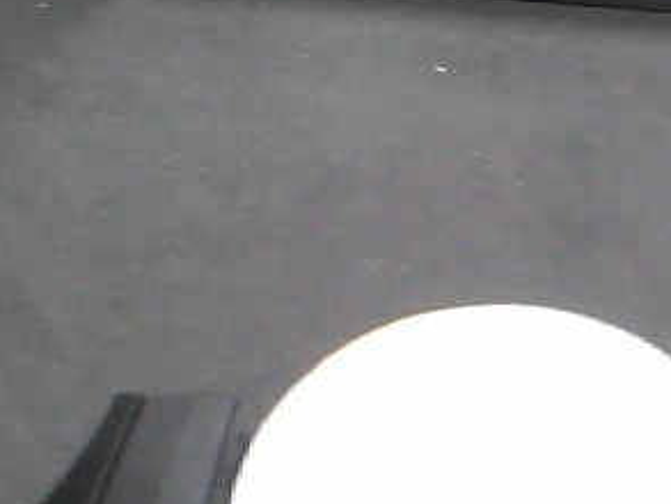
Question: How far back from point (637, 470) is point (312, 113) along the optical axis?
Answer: 68.7 centimetres

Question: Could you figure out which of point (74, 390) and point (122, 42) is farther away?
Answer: point (122, 42)

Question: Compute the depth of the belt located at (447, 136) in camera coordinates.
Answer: 77.5 centimetres

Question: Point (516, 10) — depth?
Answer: 90.9 centimetres

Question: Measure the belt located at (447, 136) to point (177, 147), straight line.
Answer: 18.0 centimetres

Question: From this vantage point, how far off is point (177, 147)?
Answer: 77.0 centimetres

